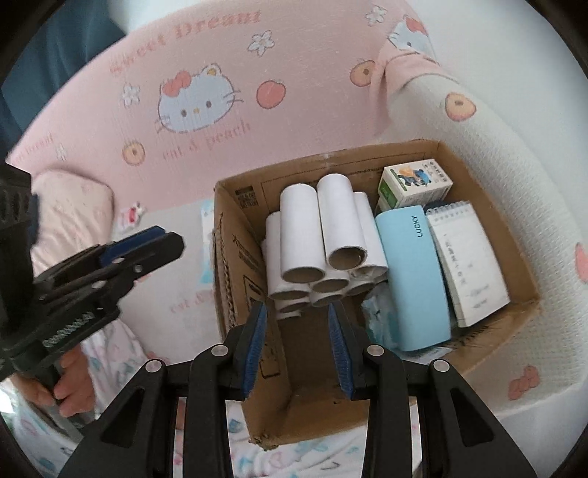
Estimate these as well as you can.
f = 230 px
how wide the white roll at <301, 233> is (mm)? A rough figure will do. approximately 42 mm
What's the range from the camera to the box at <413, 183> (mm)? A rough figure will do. approximately 221 mm
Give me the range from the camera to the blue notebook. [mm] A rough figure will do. approximately 206 mm
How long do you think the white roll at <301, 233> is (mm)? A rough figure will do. approximately 108 mm
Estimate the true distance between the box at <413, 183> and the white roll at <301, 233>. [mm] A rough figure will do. approximately 140 mm
